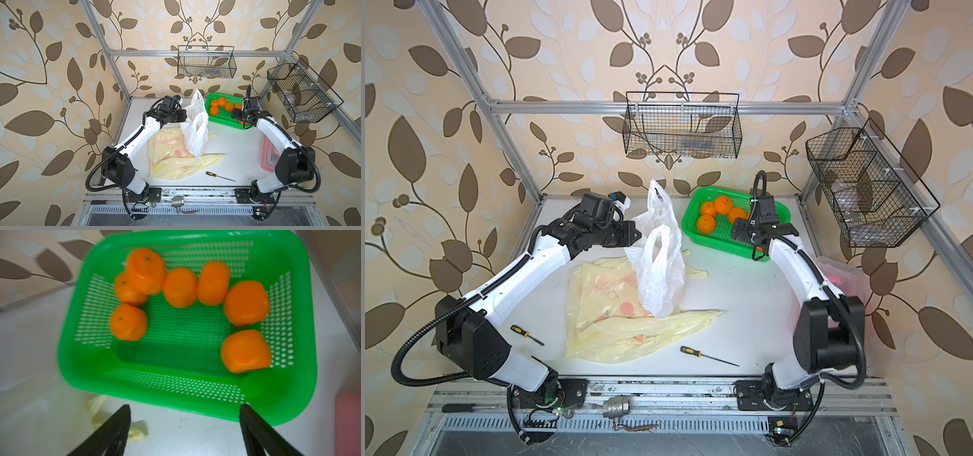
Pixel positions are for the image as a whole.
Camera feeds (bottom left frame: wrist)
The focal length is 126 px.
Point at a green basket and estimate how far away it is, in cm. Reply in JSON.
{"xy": [185, 382], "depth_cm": 22.5}
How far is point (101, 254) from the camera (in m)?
0.255
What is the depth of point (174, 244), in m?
0.227
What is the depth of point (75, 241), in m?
0.299
